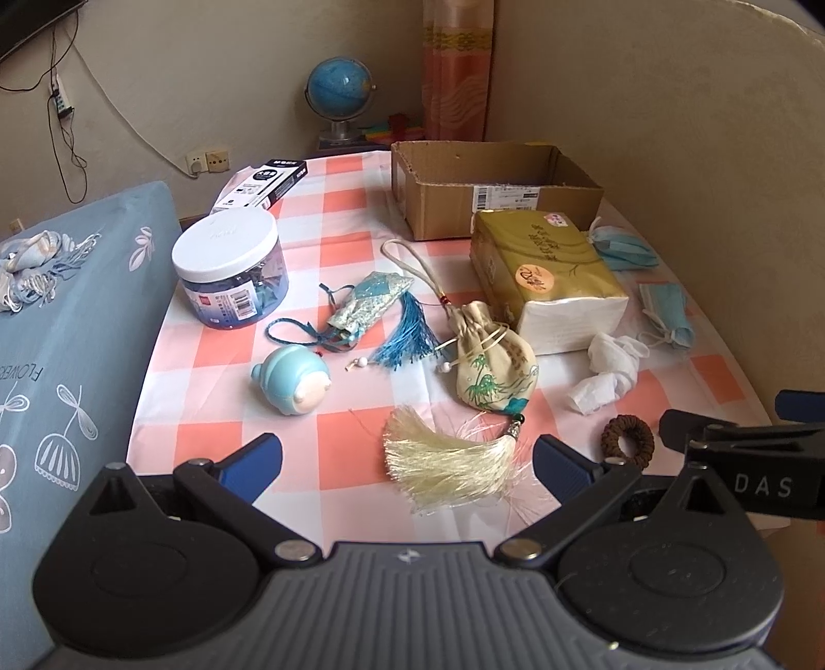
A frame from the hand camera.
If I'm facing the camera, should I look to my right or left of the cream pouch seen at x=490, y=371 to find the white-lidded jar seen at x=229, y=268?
right
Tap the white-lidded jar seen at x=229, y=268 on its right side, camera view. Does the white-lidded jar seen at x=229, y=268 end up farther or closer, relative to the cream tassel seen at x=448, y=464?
farther
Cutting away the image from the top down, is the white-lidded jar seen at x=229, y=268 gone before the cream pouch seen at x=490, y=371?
yes
